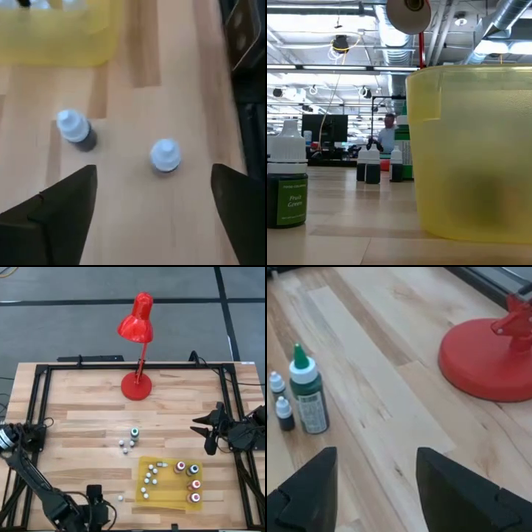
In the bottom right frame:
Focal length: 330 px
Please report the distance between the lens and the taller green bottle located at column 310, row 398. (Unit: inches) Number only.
13.3
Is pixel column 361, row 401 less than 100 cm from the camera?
yep
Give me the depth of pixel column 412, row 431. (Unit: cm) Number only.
39.2
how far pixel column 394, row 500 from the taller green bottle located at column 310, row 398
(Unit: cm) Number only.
13.6
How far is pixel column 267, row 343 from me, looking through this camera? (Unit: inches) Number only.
19.5
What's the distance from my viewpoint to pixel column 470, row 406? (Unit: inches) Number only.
16.6
